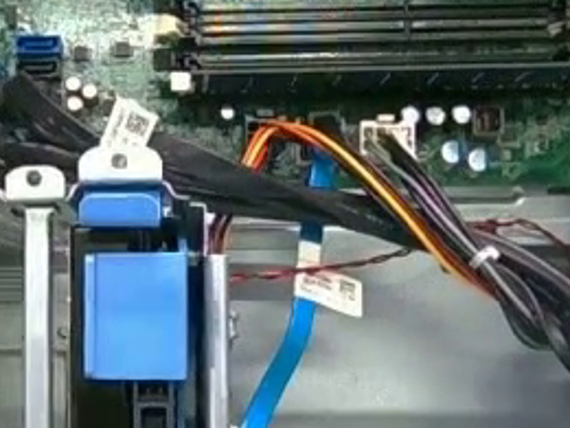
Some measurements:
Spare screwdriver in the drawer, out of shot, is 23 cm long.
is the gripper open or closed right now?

Can't tell, no gripper fingers are clearly visible in this view.

Does the camera see the point at <213, 38> from a shorter distance than the point at <42, 404>? Reply YES or NO.

NO

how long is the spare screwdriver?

23 cm

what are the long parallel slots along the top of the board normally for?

They hold the computer's memory modules.

At what distance from the camera does the spot at pixel <139, 422> appear? I need it in m. A rough figure will do. Just the number.

0.18

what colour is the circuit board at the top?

Green

what depth is the point at <178, 400> at
I need it in m. A rough figure will do. Just the number.

0.18

